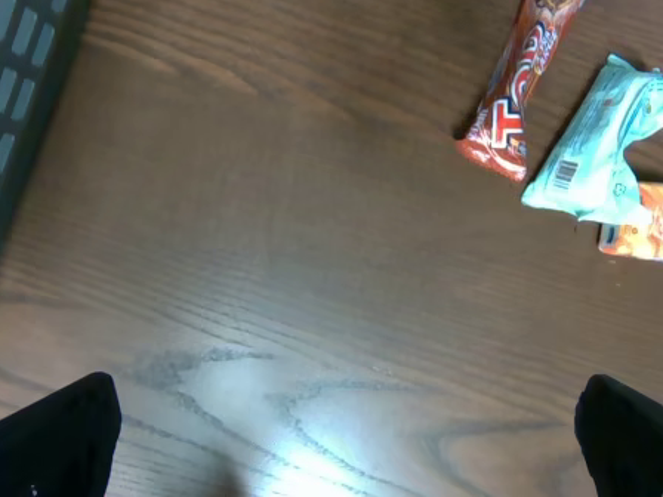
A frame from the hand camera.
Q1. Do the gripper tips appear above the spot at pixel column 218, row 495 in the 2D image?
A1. yes

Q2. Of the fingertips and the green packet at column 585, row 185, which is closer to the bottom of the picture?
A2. the fingertips

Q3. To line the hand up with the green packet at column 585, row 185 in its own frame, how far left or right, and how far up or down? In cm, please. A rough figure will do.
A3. right 17 cm and down 5 cm

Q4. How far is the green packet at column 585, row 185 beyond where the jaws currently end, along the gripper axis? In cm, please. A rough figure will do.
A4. 24 cm

